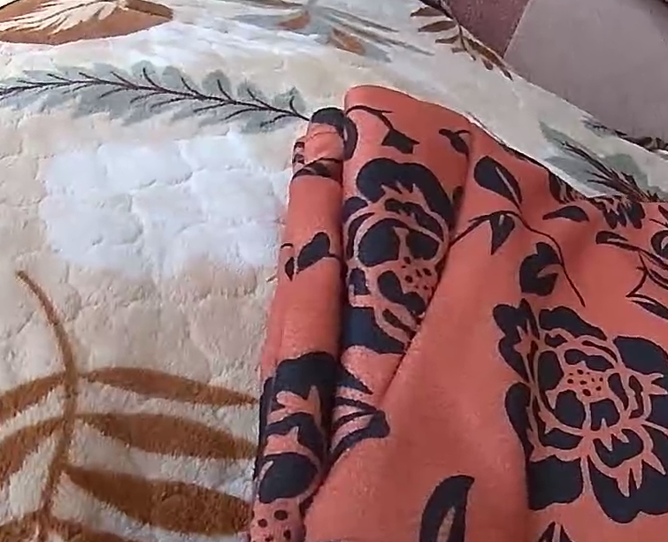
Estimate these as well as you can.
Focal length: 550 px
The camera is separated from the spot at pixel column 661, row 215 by 23.9 cm.
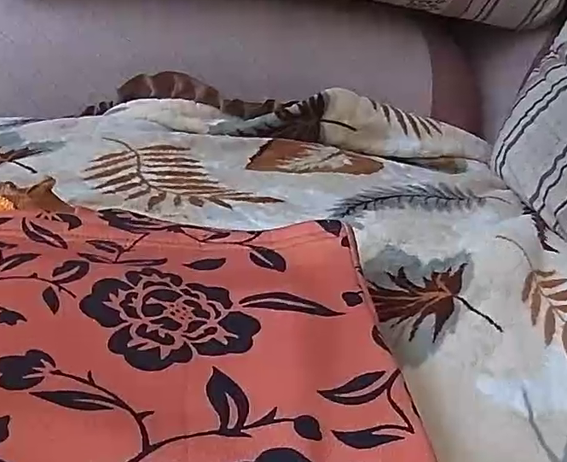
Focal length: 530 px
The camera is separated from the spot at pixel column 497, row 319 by 34.6 cm.
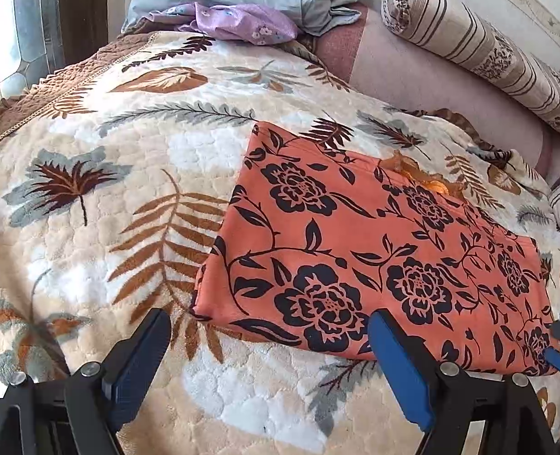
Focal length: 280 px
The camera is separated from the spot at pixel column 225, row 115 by 37.1 cm.
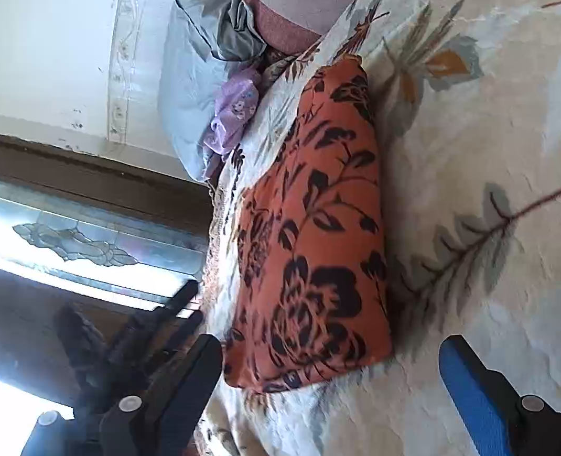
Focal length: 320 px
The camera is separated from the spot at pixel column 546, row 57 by 10.9 cm.
